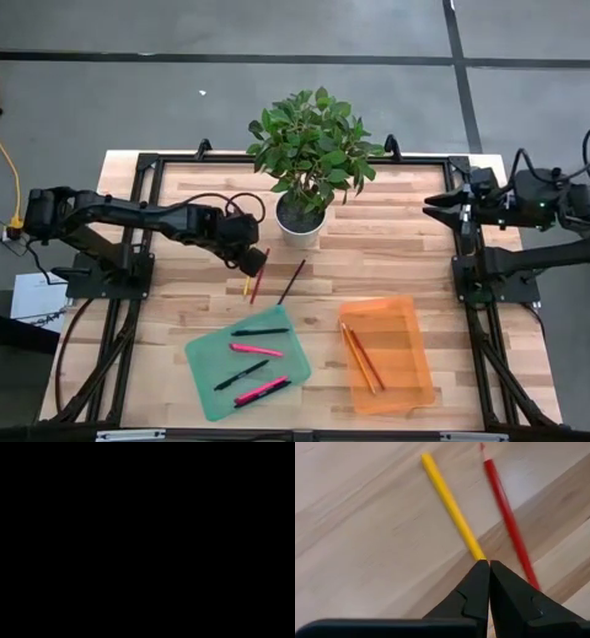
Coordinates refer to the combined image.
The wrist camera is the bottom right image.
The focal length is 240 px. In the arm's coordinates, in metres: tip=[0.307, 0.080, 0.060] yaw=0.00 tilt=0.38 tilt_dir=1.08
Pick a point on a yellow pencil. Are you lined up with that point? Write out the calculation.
Yellow pencil: at (452, 509)
Going straight down, the gripper lands at: (466, 553)
Error right in the image ~ -0.011 m
Error up in the image ~ 0.034 m
Image right, in the arm's axes = (cos(yaw), sin(yaw)) = (cos(0.00), sin(0.00)) = (1.000, 0.000)
Image up, in the arm's axes = (-sin(yaw), cos(yaw)) = (0.000, 1.000)
Move = error right * image right + error up * image up = -0.011 * (1.000, 0.000) + 0.034 * (0.000, 1.000) = (-0.011, 0.034) m
Goal = tip + move = (0.307, 0.080) + (-0.011, 0.034) = (0.296, 0.114) m
Distance to move = sqrt((-0.011)**2 + 0.034**2) = 0.036 m
Lined up (within 0.02 m)? 0.036 >= 0.02, so no
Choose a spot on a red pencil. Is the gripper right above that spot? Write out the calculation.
Red pencil: at (507, 521)
Going straight down, the gripper lands at: (466, 553)
Error right in the image ~ 0.032 m
Error up in the image ~ 0.025 m
Image right, in the arm's axes = (cos(yaw), sin(yaw)) = (cos(0.00), sin(0.00)) = (1.000, 0.000)
Image up, in the arm's axes = (-sin(yaw), cos(yaw)) = (0.000, 1.000)
Move = error right * image right + error up * image up = 0.032 * (1.000, 0.000) + 0.025 * (0.000, 1.000) = (0.032, 0.025) m
Goal = tip + move = (0.307, 0.080) + (0.032, 0.025) = (0.339, 0.105) m
Distance to move = sqrt(0.032**2 + 0.025**2) = 0.041 m
Lined up (within 0.02 m)? 0.041 >= 0.02, so no
